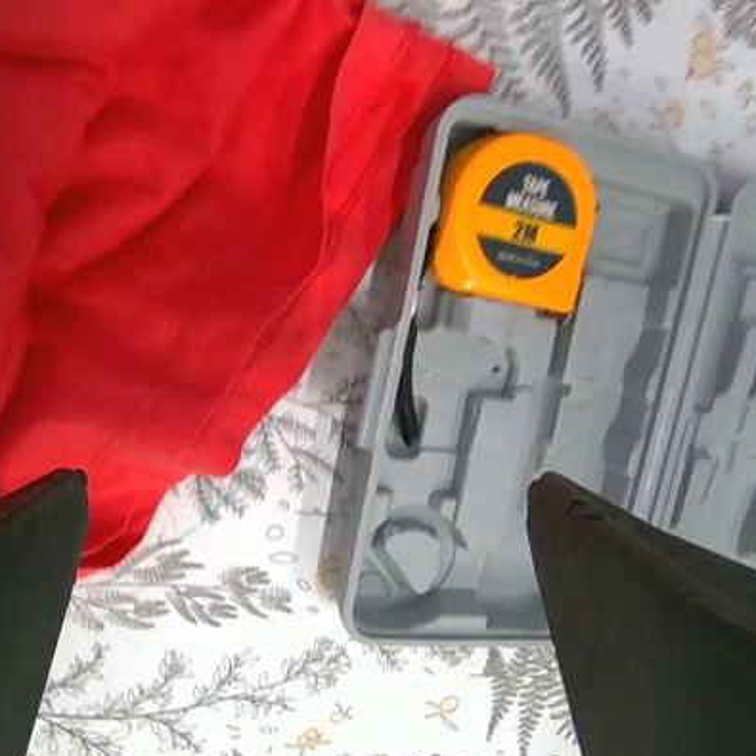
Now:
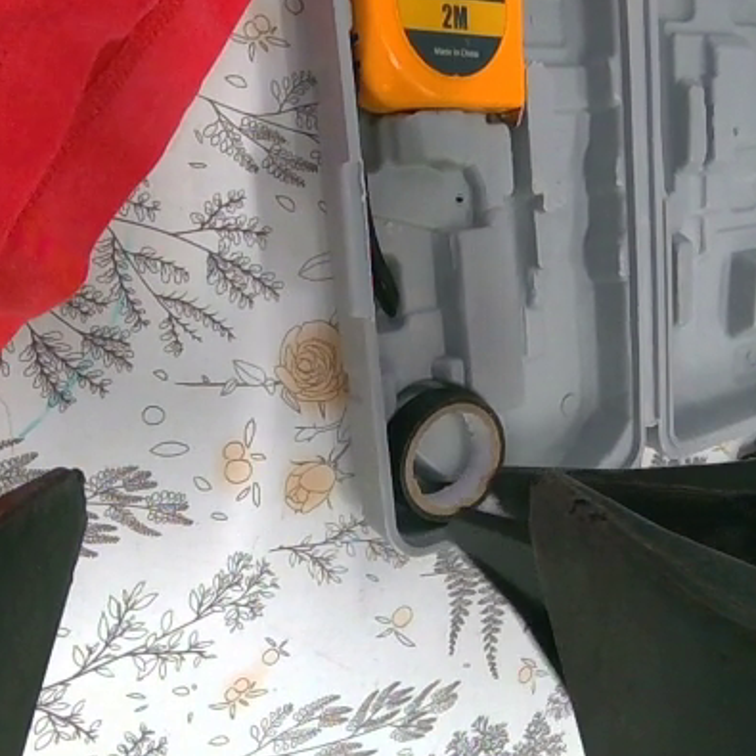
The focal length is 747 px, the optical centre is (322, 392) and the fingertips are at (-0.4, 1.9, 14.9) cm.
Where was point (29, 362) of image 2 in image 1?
[193, 489]
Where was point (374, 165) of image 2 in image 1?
[428, 325]
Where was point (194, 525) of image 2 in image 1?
[293, 613]
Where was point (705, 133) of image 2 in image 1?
[754, 370]
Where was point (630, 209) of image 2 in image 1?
[652, 419]
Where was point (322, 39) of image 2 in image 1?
[408, 226]
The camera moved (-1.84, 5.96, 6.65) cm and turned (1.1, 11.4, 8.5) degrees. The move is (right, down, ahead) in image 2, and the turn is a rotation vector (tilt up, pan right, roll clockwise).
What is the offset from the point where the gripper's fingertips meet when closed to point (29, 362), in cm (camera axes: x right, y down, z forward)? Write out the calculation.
In image 1: (193, 489)
Lens distortion: small
Without the rotation = (193, 489) rotated by (-1.1, -11.4, -8.5) degrees = (50, 540)
Parallax in y = 540 - 362 = 178 px
Pixels from centre = 540 - 392 = 148 px
Depth = (focal length * move down - pixels from centre * move ahead) / parallax = (747 * 5.96 - 148 * 6.65) / 178 = (4452.12 - 984.2) / 178 = 3467.92 / 178 = 19.5 cm
Right of the camera = (x - centre x) * depth / focal length = (29 - 322) * 19.5 / 747 = -7.6 cm
Down from the camera = (y - centre y) * depth / focal length = (362 - 392) * 19.5 / 747 = -0.8 cm
From the fingertips = (right, down, depth) - fingertips = (-7.6, -0.8, 19.5) - (-0.4, 1.9, 14.9) = (-7.2, -2.7, 4.6) cm
Between the fingers? no
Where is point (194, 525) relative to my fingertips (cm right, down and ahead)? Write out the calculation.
In image 1: (293, 613)
Lens distortion: small
Without the rotation = (293, 613) rotated by (-1.1, -11.4, -8.5) degrees = (177, 647)
Parallax in y = 647 - 525 = 122 px
Pixels from centre = 647 - 392 = 255 px
Depth = (focal length * move down - pixels from centre * move ahead) / parallax = (747 * 5.96 - 255 * 6.65) / 122 = (4452.12 - 1695.75) / 122 = 2756.37 / 122 = 22.6 cm
Right of the camera = (x - centre x) * depth / focal length = (194 - 322) * 22.6 / 747 = -3.9 cm
Down from the camera = (y - centre y) * depth / focal length = (525 - 392) * 22.6 / 747 = 4.0 cm
From the fingertips = (right, down, depth) - fingertips = (-3.9, 4.0, 22.6) - (-0.4, 1.9, 14.9) = (-3.5, 2.1, 7.7) cm
Between the fingers? no
